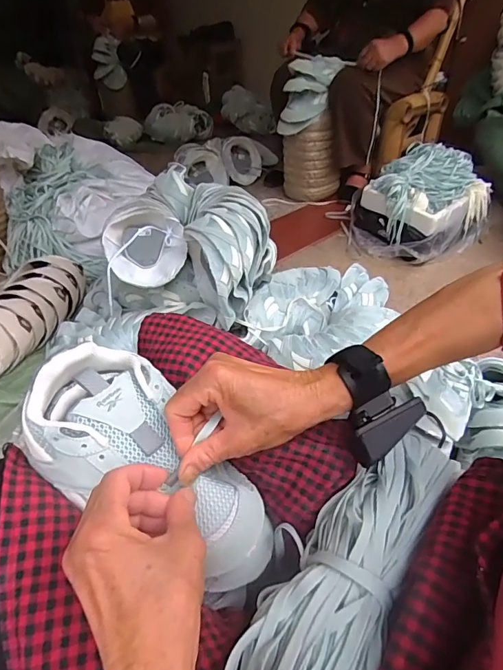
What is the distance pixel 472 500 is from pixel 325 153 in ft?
4.511

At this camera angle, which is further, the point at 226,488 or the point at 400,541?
the point at 226,488

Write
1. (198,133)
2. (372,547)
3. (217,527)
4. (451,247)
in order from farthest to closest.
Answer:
1. (198,133)
2. (451,247)
3. (217,527)
4. (372,547)

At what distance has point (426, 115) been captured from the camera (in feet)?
5.097

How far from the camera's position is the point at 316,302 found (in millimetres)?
959

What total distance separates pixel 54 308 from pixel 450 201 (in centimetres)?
114.3

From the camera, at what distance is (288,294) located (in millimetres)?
965

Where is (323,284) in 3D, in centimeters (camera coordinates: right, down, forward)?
(16.7, -11.8, 98.6)

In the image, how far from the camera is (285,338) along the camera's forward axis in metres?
0.864

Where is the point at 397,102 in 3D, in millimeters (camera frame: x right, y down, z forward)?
(491, -782, 1412)

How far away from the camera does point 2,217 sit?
1.189 m

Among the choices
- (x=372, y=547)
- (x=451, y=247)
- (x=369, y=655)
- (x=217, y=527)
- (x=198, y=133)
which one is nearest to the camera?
(x=369, y=655)

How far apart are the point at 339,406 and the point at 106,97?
257.6 centimetres

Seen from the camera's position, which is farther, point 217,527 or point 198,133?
point 198,133

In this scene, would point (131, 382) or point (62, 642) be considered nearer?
point (62, 642)

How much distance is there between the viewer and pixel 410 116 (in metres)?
1.477

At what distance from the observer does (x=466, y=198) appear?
50.48 inches

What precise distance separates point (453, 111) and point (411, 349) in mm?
1675

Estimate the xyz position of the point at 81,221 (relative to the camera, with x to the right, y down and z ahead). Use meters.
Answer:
(-0.474, -0.319, 1.191)

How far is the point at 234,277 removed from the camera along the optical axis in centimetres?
80.8

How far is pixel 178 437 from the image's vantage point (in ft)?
1.104

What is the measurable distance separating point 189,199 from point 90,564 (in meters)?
0.872

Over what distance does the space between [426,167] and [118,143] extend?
4.948 feet
